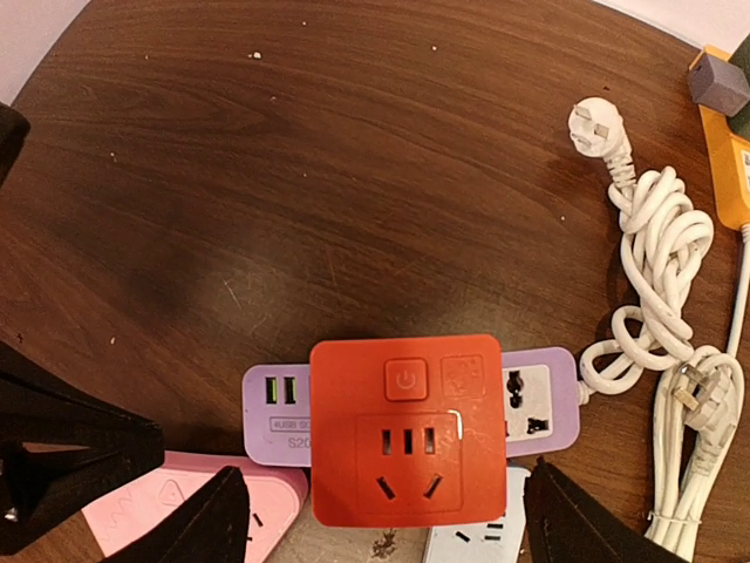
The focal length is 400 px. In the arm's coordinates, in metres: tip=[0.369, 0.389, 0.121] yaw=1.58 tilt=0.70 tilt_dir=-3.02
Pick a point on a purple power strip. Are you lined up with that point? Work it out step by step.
Purple power strip: pixel (274, 389)
Going straight down, the gripper lands at: (392, 478)
Offset right in the image ~ -0.060 m
Offset up in the image ~ 0.028 m
Image right, in the arm's axes = (cos(yaw), sin(yaw)) = (cos(1.58), sin(1.58)) = (-0.009, 1.000)
Image up, in the arm's axes = (-sin(yaw), cos(yaw)) = (-1.000, -0.009)
Move = offset right * image right + offset up * image up = -0.060 * (-0.009, 1.000) + 0.028 * (-1.000, -0.009) = (-0.027, -0.060) m
New position = tip + move = (0.369, 0.389) + (-0.027, -0.060) = (0.342, 0.329) m
Length of the move = sqrt((-0.027)**2 + (-0.060)**2) = 0.066 m
Lined up (within 0.02 m)? 0.066 >= 0.02, so no
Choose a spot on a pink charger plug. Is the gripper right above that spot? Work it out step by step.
Pink charger plug: pixel (131, 510)
Going straight down, the gripper lands at: (392, 478)
Offset right in the image ~ -0.140 m
Offset up in the image ~ -0.044 m
Image right, in the arm's axes = (cos(yaw), sin(yaw)) = (cos(1.58), sin(1.58)) = (-0.009, 1.000)
Image up, in the arm's axes = (-sin(yaw), cos(yaw)) = (-1.000, -0.009)
Move = offset right * image right + offset up * image up = -0.140 * (-0.009, 1.000) + (-0.044) * (-1.000, -0.009) = (0.045, -0.140) m
New position = tip + move = (0.369, 0.389) + (0.045, -0.140) = (0.414, 0.249) m
Length of the move = sqrt(0.045**2 + (-0.140)**2) = 0.147 m
Lined up (within 0.02 m)? 0.147 >= 0.02, so no
